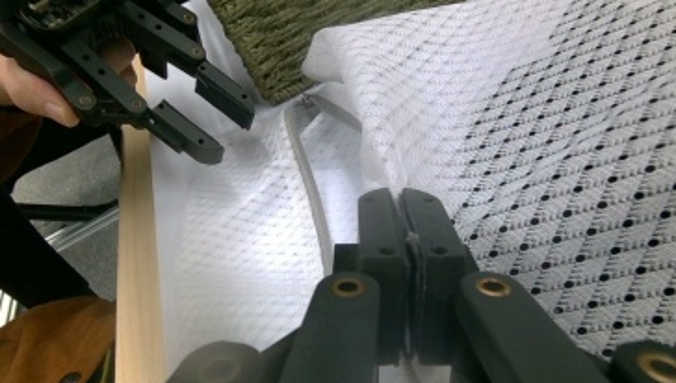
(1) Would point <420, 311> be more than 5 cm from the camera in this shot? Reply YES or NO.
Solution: YES
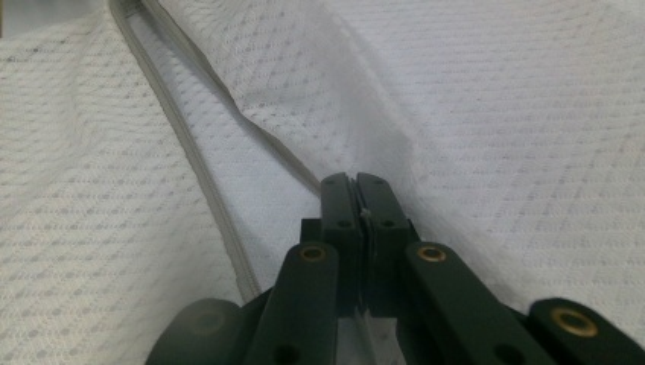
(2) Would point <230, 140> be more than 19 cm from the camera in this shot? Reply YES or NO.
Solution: NO
